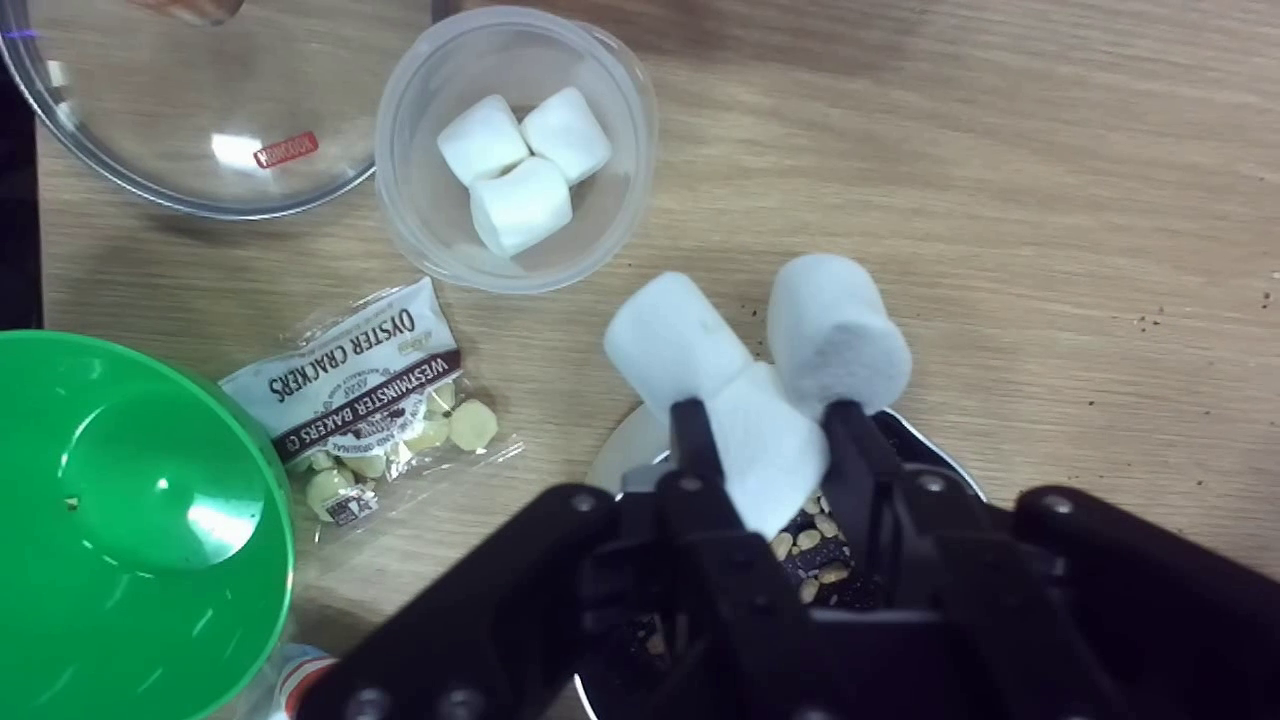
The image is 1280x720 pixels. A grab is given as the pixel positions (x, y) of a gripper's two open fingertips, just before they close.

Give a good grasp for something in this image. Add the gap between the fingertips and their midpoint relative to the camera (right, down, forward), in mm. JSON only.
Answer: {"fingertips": [[283, 117], [315, 188]], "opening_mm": 29, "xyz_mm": [-135, -84, 292]}

